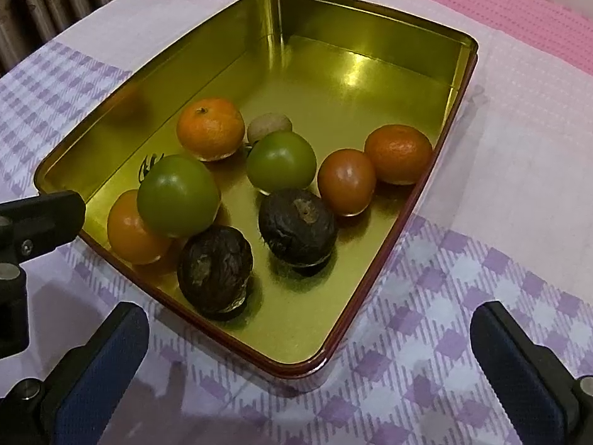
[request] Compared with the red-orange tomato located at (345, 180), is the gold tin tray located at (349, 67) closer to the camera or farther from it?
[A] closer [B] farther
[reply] [B] farther
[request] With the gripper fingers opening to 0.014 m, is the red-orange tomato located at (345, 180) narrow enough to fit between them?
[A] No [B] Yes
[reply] [A] No
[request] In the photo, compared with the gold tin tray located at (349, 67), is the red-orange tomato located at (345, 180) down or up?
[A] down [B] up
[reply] [A] down
